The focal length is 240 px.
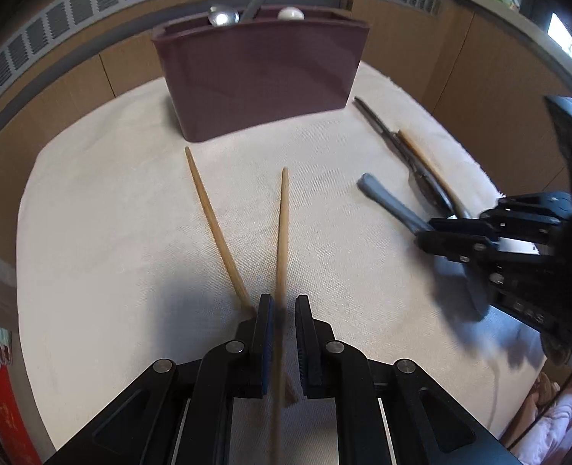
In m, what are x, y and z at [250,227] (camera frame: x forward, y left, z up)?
(0.154, 0.023, 0.003)

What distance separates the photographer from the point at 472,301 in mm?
135

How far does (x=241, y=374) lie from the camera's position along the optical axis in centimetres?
6.7

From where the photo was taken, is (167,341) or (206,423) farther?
(167,341)

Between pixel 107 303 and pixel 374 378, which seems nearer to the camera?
pixel 374 378

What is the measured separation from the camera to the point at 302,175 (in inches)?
7.00

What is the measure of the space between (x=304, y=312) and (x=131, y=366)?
11.4cm

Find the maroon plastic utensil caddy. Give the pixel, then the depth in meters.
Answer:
[258,80], 0.160 meters

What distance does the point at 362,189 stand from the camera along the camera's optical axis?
17.6 cm

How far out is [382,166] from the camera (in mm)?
190

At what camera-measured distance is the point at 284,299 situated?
134 mm

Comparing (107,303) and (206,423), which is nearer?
(206,423)

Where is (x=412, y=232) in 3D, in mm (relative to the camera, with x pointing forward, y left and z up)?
(160, -96, 1)

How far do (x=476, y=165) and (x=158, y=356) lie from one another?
361mm

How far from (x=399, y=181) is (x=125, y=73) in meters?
0.389

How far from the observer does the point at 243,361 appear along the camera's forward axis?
0.072 metres

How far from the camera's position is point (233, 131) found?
0.645 ft

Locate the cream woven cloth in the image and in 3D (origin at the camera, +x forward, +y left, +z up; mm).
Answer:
[109,229], at (146, 137, 3)

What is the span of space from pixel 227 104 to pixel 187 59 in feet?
0.185
